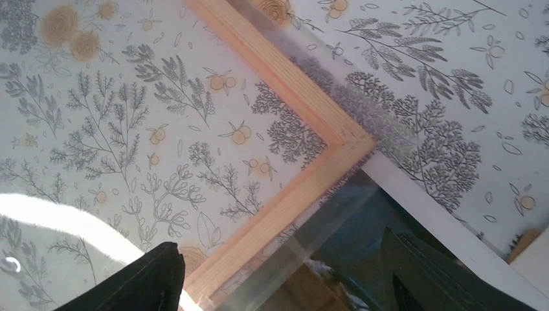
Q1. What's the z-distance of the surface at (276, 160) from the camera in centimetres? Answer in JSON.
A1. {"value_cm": 19.5}

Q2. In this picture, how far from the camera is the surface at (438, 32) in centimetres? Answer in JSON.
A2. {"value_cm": 18.4}

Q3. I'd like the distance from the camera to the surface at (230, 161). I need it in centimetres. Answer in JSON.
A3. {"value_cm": 20.2}

